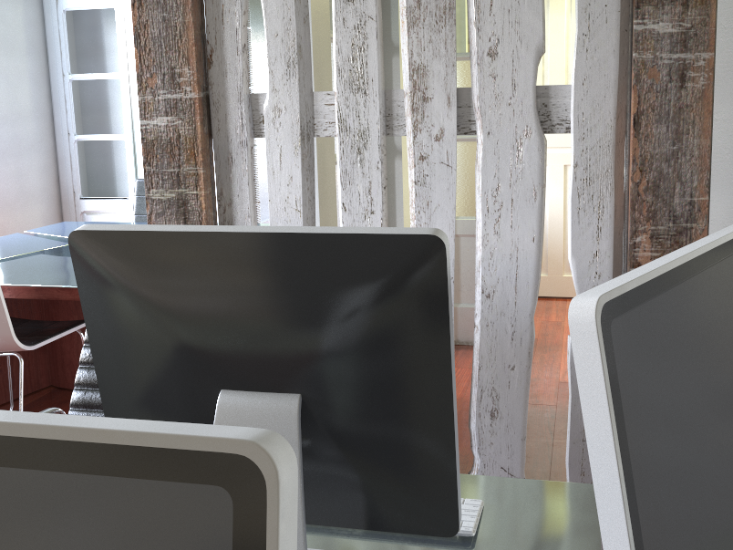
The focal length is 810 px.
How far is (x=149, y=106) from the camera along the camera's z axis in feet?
7.13

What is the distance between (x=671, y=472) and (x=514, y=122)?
1.42 meters

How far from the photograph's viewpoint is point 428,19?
1.97 meters

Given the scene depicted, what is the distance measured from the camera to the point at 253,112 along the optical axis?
7.11 feet

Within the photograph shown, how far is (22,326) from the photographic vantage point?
140 inches

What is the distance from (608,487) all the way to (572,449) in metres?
1.59

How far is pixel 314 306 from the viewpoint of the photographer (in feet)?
3.15

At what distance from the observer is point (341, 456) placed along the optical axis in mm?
1028

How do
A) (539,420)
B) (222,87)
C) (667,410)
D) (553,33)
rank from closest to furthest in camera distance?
(667,410) < (222,87) < (539,420) < (553,33)

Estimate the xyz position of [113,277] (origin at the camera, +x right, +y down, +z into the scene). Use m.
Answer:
(-0.32, 0.00, 1.02)

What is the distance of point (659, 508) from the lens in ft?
2.10

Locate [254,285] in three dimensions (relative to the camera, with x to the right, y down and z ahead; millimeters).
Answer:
(-133, 13, 974)

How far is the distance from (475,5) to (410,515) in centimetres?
133

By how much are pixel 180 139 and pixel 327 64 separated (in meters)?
0.56

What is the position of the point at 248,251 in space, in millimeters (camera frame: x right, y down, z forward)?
(-140, -29, 968)

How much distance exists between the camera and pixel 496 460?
7.14ft

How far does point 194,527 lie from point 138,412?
2.51 ft

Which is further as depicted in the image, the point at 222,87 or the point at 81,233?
the point at 222,87

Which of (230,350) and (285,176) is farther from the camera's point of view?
(285,176)

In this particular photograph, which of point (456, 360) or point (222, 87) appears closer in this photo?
point (222, 87)

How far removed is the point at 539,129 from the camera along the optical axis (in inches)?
77.2

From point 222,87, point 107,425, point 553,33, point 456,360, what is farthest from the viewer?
point 553,33

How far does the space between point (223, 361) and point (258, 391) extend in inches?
2.2
